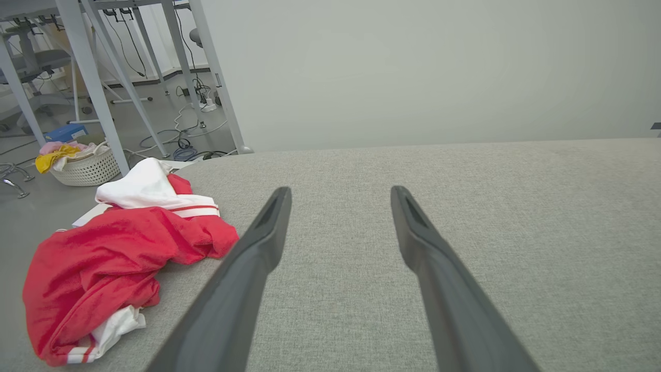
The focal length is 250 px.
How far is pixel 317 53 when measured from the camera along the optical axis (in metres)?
0.584

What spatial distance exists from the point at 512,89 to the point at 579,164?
0.307 meters

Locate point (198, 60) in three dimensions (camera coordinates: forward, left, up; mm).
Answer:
(2441, 1291, 1158)

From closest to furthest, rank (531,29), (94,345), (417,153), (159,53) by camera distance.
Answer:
(94,345), (417,153), (531,29), (159,53)

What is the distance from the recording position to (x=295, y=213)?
322 millimetres

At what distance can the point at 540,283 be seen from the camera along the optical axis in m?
0.220

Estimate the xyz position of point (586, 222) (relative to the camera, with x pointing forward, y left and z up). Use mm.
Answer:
(268, -287, -50)

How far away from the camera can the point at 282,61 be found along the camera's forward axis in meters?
0.603

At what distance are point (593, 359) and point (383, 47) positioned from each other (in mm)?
588

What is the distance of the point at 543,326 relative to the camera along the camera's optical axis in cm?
19.4

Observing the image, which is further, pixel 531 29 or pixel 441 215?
pixel 531 29

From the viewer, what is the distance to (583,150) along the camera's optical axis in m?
0.408

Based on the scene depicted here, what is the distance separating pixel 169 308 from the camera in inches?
9.31

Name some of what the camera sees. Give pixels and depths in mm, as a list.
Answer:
- laundry basket (82,165): 1020 mm
- garment (103,258): 230 mm

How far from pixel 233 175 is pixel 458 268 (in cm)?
40.2

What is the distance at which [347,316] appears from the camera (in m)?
0.217

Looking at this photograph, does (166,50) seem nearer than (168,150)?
No

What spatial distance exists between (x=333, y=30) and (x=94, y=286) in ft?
1.916
